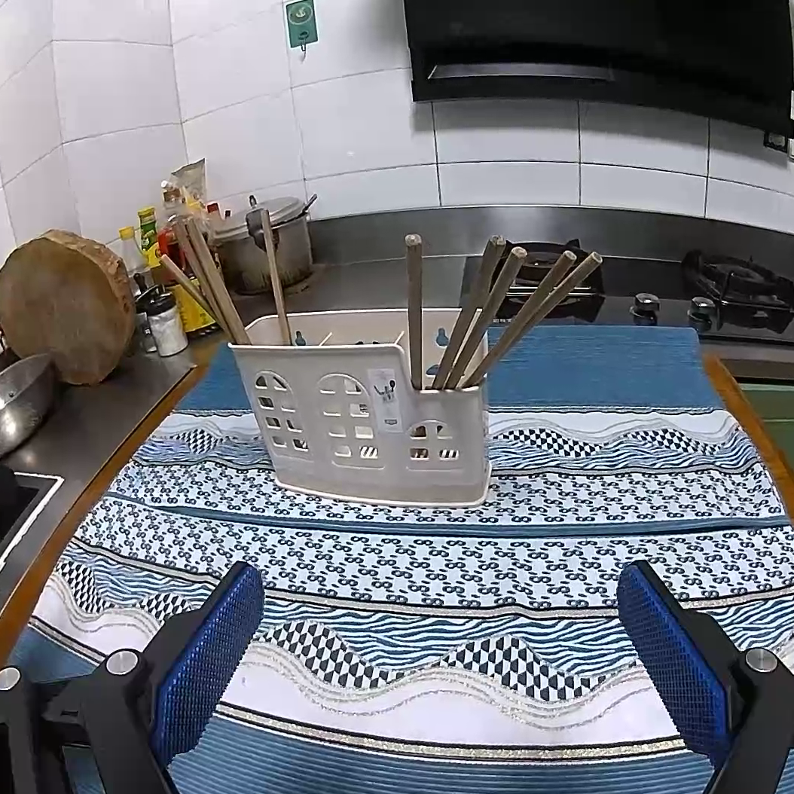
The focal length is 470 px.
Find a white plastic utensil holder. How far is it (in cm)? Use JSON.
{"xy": [344, 424], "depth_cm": 34.1}
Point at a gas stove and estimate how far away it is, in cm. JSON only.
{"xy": [729, 298], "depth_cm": 74.1}
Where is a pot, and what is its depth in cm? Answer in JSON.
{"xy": [239, 251], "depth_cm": 86.0}
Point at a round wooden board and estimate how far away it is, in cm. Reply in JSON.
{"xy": [63, 298], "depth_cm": 59.1}
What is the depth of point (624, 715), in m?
0.22
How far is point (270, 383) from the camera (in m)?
0.34
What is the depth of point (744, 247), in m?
0.91
